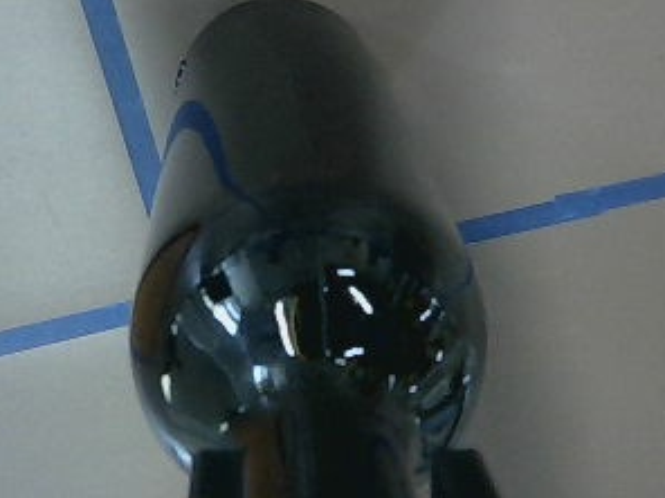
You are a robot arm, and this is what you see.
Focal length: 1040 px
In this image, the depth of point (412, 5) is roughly three hundred fifty millimetres.
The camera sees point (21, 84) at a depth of three hundred forty-eight millimetres.
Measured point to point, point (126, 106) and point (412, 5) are one hundred five millimetres apart.
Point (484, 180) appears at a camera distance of three hundred eighty-five millimetres.
